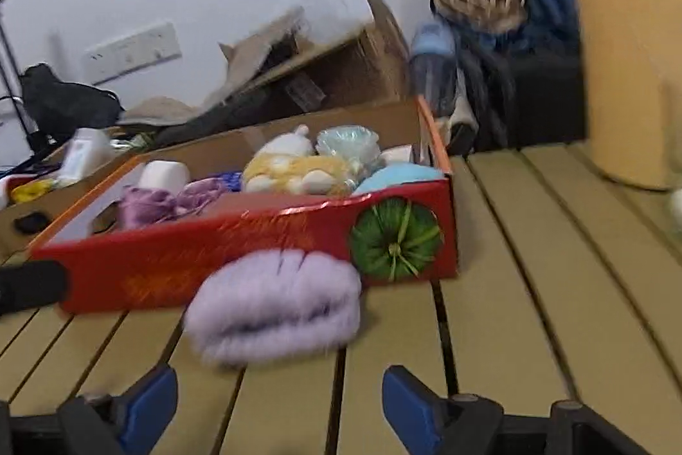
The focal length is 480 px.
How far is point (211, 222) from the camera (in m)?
0.30
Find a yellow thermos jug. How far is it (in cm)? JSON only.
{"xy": [649, 1], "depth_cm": 24.0}
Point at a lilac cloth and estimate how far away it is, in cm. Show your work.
Location: (274, 303)
Endpoints: (184, 320), (360, 288)
Size in the image = sqrt((360 - 184)^2 + (320 - 288)^2) = 179 px
True size: about 10.3 cm
Distance = focal length * true size / size in the image = 480 * 10.3 / 179 = 27.6 cm
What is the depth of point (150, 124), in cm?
68.4
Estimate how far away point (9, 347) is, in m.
0.37
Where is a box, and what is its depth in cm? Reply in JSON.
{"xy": [156, 265], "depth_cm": 33.3}
